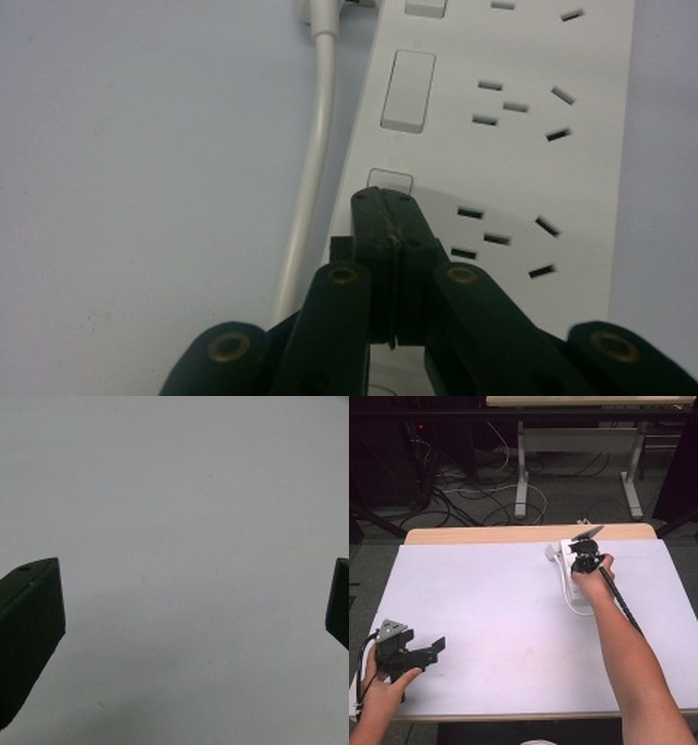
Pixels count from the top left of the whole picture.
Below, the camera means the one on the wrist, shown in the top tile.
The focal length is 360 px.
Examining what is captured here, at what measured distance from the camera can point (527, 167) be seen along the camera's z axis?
112 mm

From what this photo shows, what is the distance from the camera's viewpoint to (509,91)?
0.385 feet

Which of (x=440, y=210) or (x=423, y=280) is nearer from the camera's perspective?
(x=423, y=280)

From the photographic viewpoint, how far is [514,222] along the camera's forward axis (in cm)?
10.9

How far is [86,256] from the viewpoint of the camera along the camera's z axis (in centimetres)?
14.7

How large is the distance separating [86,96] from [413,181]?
155 mm

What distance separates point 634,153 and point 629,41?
0.137 feet

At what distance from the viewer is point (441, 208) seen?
0.367 feet

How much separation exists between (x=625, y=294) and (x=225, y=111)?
170 mm

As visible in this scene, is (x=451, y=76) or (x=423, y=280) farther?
(x=451, y=76)

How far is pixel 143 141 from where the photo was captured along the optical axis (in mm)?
156

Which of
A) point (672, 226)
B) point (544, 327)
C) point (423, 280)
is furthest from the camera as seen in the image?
point (672, 226)

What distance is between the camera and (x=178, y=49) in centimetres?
16.3

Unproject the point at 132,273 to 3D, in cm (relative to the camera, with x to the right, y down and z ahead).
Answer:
(-8.7, 3.1, 14.4)

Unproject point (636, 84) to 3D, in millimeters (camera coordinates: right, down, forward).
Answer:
(113, -44, 139)

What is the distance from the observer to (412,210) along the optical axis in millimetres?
87

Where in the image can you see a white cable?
(318,166)

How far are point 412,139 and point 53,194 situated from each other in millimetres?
155
